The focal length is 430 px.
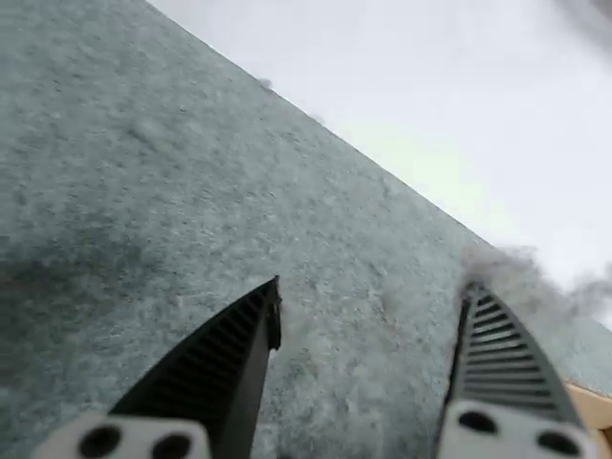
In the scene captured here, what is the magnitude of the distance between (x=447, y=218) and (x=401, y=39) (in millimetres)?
191

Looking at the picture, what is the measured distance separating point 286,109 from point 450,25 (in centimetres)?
15.6

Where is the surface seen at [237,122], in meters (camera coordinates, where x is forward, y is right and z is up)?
(0.341, -0.054, 0.086)

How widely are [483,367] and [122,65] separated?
0.31 m

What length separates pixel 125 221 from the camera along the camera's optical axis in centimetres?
22.2

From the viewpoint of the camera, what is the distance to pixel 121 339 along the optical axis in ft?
0.60

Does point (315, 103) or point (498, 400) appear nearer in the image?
point (498, 400)

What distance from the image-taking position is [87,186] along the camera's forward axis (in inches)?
8.73

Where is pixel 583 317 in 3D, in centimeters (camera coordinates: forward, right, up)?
(51.6, 33.3, -10.4)

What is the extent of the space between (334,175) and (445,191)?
0.14m

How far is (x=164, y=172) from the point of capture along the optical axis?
26.0 cm

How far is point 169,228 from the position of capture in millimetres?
235

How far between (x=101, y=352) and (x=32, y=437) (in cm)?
3.8

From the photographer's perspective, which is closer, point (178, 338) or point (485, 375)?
point (485, 375)

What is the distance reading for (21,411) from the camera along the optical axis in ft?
0.49

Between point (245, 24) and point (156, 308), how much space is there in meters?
0.28

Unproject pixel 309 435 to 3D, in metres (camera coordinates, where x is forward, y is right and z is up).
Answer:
(0.206, 0.002, -0.098)

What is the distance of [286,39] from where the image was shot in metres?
0.38

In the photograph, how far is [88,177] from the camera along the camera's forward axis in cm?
22.6

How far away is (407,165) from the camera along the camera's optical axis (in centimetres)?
44.4

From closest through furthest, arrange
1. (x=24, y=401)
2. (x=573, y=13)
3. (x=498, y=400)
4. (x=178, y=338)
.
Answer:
(x=498, y=400), (x=24, y=401), (x=178, y=338), (x=573, y=13)

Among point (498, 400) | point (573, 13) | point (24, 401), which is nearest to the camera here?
point (498, 400)

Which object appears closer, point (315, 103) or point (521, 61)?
point (521, 61)
